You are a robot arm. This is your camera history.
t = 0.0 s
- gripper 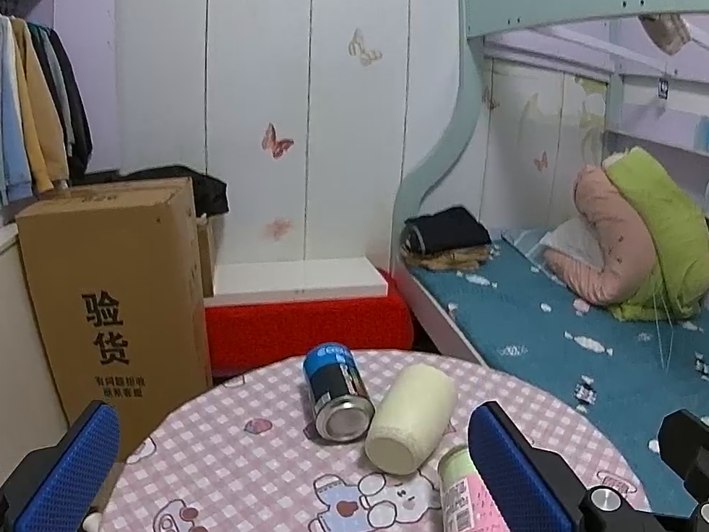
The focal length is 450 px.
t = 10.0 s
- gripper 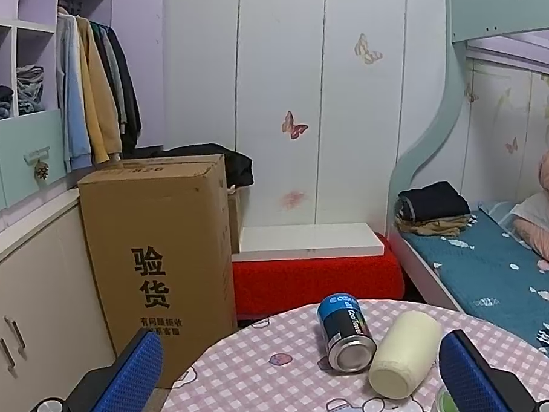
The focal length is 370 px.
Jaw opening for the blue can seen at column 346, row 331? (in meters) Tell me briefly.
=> 0.058 m, roughly.
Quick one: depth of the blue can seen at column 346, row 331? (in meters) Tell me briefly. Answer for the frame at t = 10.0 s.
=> Close to 0.459 m.
